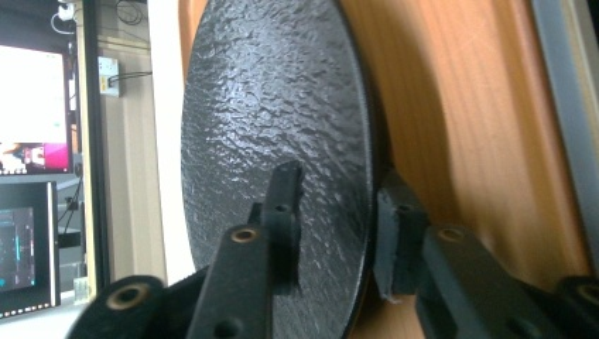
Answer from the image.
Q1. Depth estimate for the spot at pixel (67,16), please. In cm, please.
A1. It's 146.3 cm away.

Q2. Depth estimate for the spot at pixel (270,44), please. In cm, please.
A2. It's 13.4 cm away.

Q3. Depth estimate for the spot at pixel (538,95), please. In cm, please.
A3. It's 7.0 cm away.

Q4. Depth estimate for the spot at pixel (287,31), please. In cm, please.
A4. It's 12.9 cm away.

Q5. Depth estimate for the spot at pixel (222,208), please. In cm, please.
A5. It's 20.1 cm away.

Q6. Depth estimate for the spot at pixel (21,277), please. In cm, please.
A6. It's 140.4 cm away.

